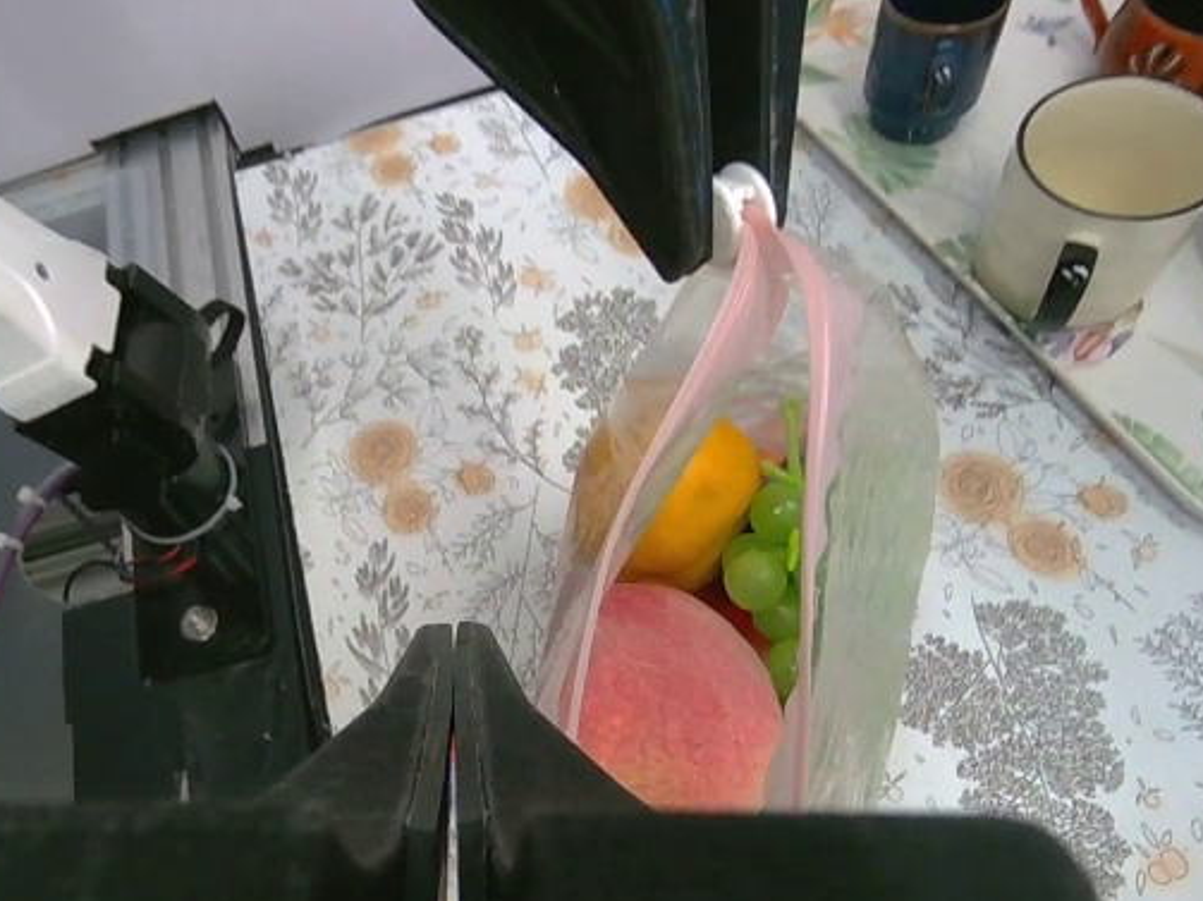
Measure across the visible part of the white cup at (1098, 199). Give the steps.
True span ~ 8.6 cm
Endpoints: (1018, 138), (1170, 254)
Span in the image = sqrt((1170 - 1018)**2 + (254 - 138)**2) = 191 px
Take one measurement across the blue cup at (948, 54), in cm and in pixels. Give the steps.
True span ~ 6.2 cm
Endpoints: (876, 34), (989, 66)
Span in the image = sqrt((989 - 876)**2 + (66 - 34)**2) = 117 px
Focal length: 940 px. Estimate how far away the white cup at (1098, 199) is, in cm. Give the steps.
Distance from the camera = focal length * true span / span in the image = 940 * 8.6 / 191 = 42.3 cm
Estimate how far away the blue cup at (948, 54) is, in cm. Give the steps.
Distance from the camera = focal length * true span / span in the image = 940 * 6.2 / 117 = 49.8 cm
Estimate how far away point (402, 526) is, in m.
0.497
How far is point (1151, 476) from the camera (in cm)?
44.4
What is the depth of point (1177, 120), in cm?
42.9
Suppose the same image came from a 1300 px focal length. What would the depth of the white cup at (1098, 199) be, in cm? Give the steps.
Distance from the camera = focal length * true span / span in the image = 1300 * 8.6 / 191 = 58.5 cm
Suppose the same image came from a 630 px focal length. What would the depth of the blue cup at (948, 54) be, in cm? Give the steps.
Distance from the camera = focal length * true span / span in the image = 630 * 6.2 / 117 = 33.4 cm
